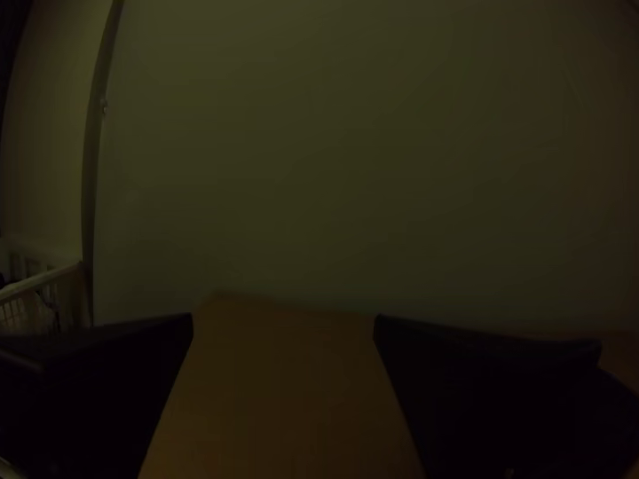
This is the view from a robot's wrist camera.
[request] Using depth, how far is pixel 34,215 from pixel 112,231?
[reply] approx. 390 millimeters
[request] depth from camera for pixel 51,301
[reply] approx. 538 millimeters
[request] Estimate how far from the lens pixel 344,443 is.
[reply] approx. 251 millimeters
[request] How far away does pixel 112,231 sit from the point where this was shot?
[reply] approx. 627 millimeters
[request] Let me know the depth of pixel 213,109.
[reply] approx. 566 millimeters
